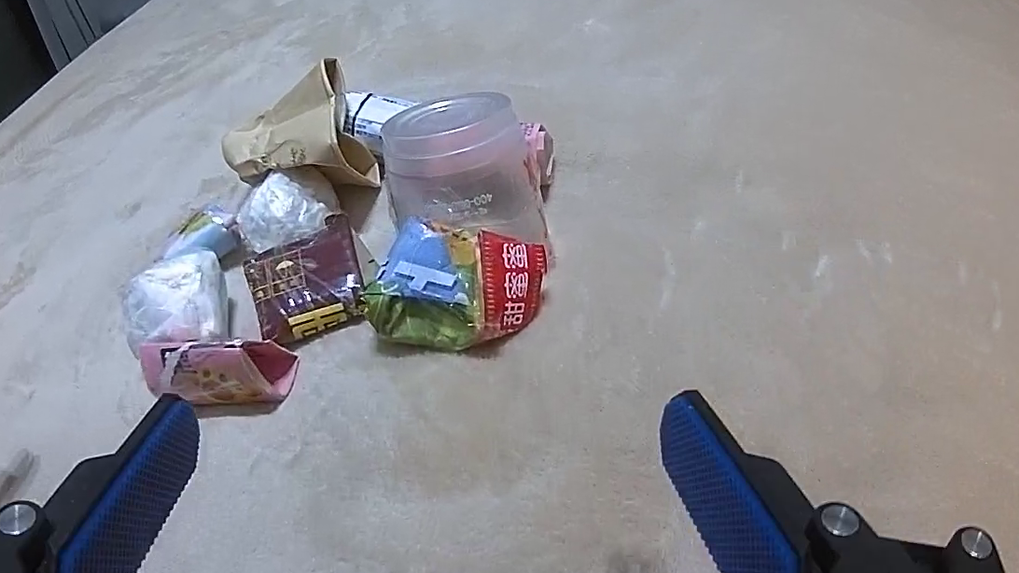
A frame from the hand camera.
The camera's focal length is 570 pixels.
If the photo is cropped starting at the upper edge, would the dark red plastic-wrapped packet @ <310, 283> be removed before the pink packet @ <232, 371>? yes
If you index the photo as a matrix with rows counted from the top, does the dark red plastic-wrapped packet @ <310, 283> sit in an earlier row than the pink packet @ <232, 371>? yes
